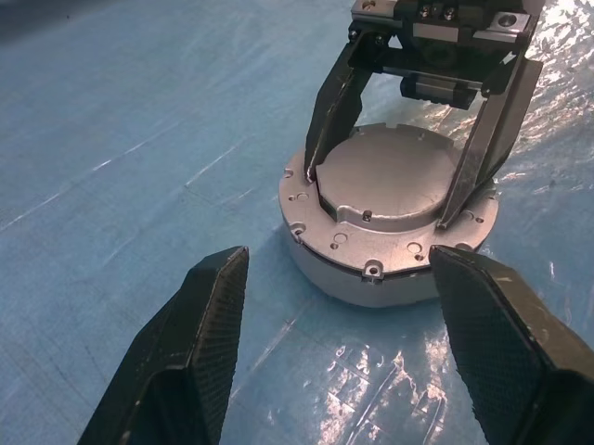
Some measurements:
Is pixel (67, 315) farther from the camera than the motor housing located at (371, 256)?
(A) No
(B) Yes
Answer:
(B)
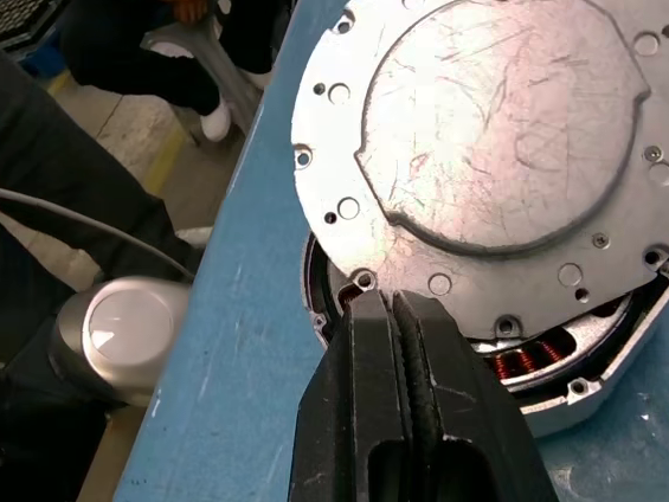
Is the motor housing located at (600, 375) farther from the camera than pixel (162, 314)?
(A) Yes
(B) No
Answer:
(B)
